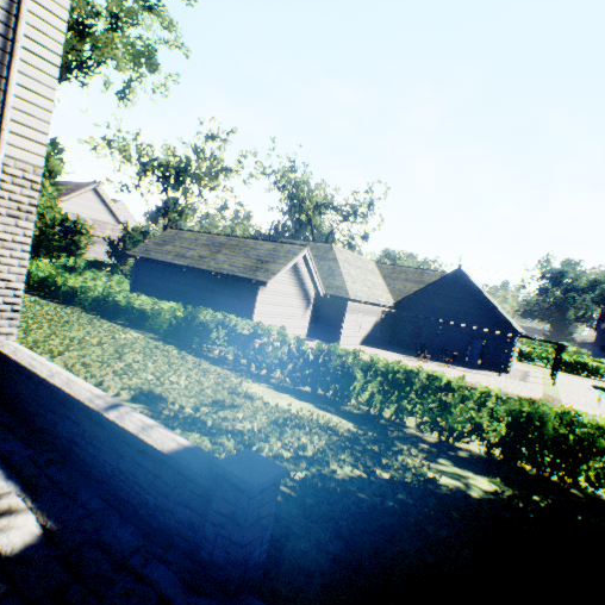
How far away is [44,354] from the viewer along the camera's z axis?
8.24 m

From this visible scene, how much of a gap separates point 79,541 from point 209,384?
6.84 metres

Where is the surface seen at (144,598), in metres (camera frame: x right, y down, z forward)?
(-1.19, 2.23, 2.83)

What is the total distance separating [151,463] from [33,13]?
6292 millimetres

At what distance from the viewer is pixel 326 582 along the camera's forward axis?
342 cm

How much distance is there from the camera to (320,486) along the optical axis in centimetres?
551

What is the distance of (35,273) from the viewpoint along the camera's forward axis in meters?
24.6

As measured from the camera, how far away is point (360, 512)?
5143mm

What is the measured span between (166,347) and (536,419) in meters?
12.1

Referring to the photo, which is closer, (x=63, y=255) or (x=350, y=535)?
(x=350, y=535)

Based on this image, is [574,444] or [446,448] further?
[446,448]

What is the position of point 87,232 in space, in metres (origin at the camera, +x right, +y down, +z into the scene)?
(-23.80, -7.71, 42.21)

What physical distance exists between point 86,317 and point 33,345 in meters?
9.46

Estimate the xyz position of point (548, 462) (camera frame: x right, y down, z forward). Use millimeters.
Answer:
(5917, 3856, 9143)

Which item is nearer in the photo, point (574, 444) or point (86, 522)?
point (86, 522)

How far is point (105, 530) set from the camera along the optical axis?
344 cm

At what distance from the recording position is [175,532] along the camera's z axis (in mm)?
3410

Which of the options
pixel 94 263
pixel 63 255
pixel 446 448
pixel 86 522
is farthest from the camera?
pixel 94 263

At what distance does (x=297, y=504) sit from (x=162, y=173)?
36793 millimetres

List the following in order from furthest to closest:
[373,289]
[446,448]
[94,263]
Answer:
[94,263]
[373,289]
[446,448]

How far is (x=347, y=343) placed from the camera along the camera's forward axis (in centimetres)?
2813

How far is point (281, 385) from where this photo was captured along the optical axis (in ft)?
43.1

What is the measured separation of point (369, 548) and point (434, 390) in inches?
278
